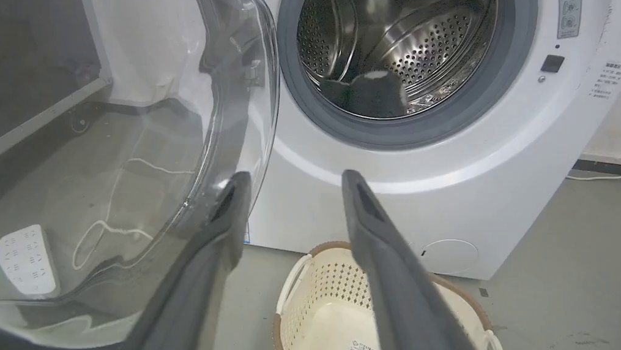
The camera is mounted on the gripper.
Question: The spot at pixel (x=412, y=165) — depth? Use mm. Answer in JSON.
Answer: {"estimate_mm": 521}

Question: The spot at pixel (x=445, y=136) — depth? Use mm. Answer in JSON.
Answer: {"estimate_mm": 482}

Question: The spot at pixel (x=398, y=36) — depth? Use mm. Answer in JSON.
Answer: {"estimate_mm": 699}

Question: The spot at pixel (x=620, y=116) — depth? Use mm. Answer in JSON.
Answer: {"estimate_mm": 942}

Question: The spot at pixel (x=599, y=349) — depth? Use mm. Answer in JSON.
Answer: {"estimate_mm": 587}

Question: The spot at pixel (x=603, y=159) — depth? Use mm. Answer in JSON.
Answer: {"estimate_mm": 1036}

